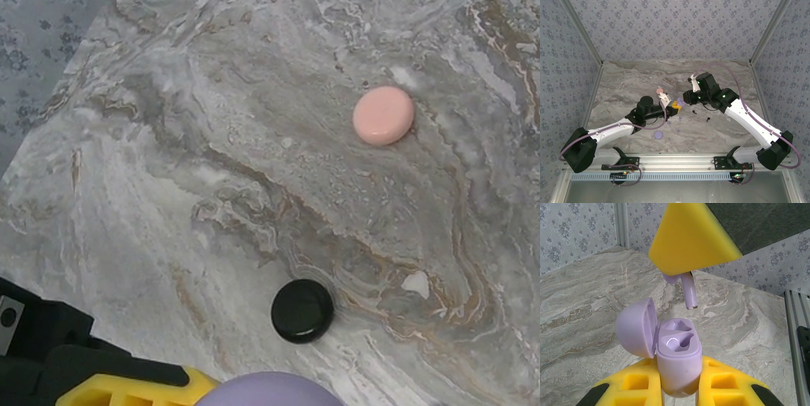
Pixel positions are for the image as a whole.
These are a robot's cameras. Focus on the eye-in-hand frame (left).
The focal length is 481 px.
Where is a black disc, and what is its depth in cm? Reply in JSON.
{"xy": [303, 311], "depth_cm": 35.8}
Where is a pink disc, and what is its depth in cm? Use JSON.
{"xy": [383, 115], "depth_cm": 37.9}
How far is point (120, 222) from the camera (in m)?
0.481
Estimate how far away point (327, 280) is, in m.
0.378
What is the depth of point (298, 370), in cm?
36.6
